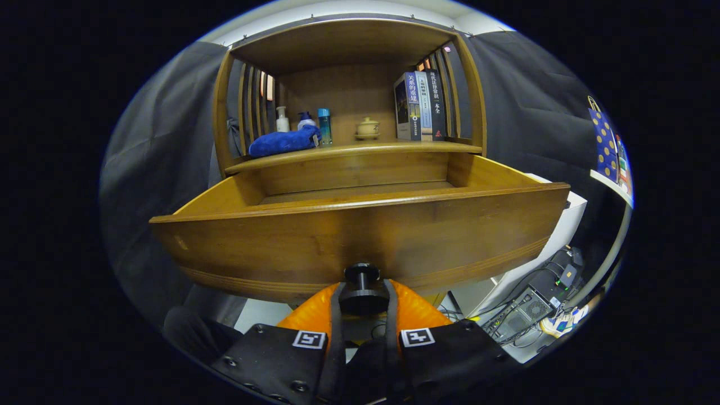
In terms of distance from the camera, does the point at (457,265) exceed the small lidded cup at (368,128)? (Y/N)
N.
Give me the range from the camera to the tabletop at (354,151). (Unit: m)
0.312 meters.
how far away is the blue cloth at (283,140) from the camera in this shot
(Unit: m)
0.390 meters.
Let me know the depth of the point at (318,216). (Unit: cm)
12.3 centimeters.
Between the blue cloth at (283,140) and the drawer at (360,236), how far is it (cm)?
38.7 centimeters.
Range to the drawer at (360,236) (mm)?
133 millimeters.
